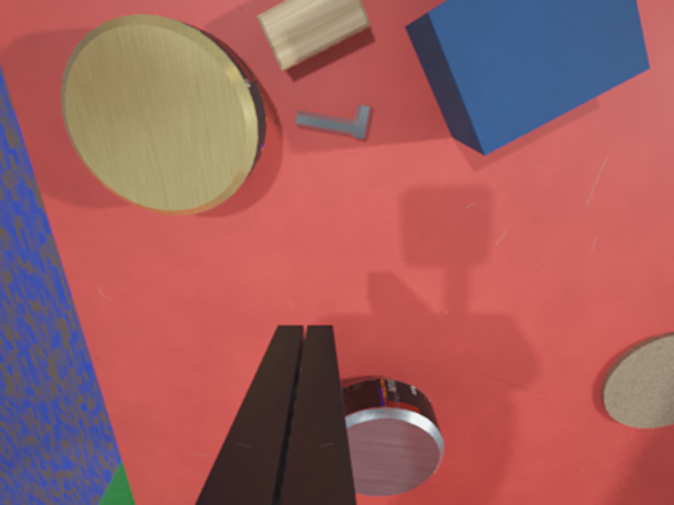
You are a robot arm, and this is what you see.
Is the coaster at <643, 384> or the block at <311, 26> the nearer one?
The block.
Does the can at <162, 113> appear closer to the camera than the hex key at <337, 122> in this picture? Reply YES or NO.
YES.
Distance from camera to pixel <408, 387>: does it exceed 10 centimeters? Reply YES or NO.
YES.
